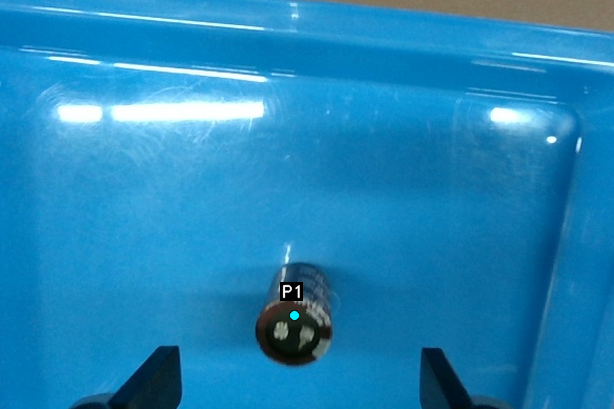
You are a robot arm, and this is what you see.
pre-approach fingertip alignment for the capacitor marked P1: 2 mm to the left, then 24 mm up.
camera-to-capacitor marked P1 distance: 160 mm.
